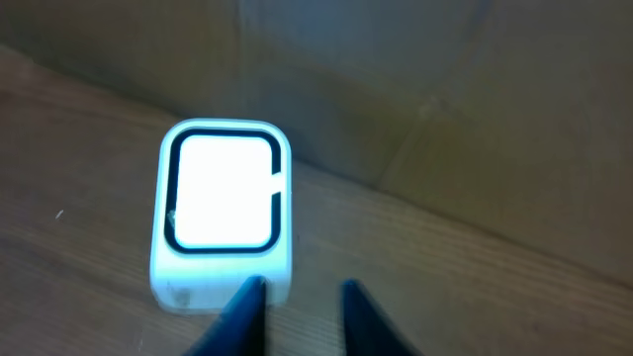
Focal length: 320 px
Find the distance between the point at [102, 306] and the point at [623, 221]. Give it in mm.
396 millimetres

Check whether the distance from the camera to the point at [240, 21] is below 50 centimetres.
yes

